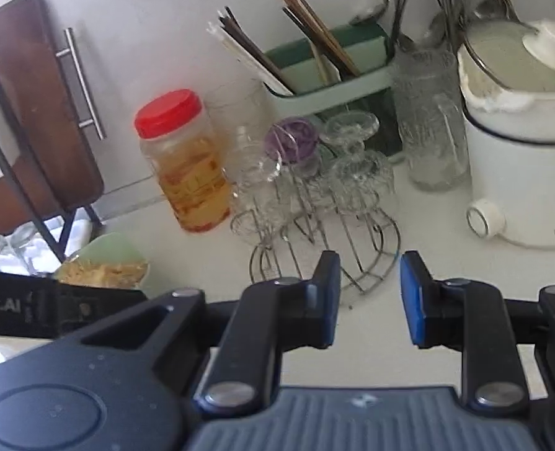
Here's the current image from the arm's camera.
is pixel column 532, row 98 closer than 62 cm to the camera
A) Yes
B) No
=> A) Yes
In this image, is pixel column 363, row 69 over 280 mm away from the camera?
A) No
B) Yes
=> B) Yes
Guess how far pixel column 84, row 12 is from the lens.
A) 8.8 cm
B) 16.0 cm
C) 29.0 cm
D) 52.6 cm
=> D) 52.6 cm
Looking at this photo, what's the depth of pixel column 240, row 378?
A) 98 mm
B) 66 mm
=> B) 66 mm
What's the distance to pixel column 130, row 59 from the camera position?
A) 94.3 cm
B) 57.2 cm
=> B) 57.2 cm
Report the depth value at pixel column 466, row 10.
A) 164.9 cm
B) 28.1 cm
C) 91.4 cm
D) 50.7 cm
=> D) 50.7 cm
